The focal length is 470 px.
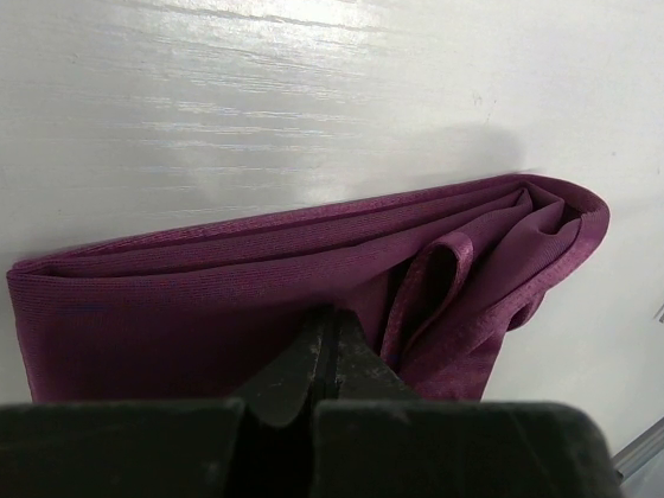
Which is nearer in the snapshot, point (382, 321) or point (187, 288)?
point (187, 288)

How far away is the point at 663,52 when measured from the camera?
0.204m

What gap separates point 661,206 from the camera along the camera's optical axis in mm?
280

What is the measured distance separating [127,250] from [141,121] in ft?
0.093

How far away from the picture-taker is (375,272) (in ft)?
0.467

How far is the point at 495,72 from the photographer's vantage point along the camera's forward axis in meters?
0.150

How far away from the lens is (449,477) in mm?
30

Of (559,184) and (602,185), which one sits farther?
(602,185)

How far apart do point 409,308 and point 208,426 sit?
127 millimetres

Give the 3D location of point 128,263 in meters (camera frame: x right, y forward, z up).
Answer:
(-0.045, 0.105, -0.003)

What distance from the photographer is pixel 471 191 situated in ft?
0.536

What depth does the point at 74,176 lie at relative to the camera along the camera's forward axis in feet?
0.313

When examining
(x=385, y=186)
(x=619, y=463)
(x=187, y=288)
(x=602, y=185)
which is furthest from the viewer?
(x=619, y=463)

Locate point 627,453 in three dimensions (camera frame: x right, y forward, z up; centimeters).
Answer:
(38.8, 57.6, -26.8)

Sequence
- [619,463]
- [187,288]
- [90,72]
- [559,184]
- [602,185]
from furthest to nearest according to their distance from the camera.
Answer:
[619,463], [602,185], [559,184], [187,288], [90,72]

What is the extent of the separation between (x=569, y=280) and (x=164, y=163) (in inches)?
8.81

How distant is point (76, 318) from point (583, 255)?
146 mm

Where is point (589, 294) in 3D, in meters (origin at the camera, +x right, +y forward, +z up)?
(0.157, 0.273, -0.028)

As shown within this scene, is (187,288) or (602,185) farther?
(602,185)

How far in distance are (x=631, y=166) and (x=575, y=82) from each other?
0.086 meters

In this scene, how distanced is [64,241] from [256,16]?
0.207 feet

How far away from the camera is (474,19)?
13.6cm

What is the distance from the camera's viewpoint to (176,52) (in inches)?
3.81
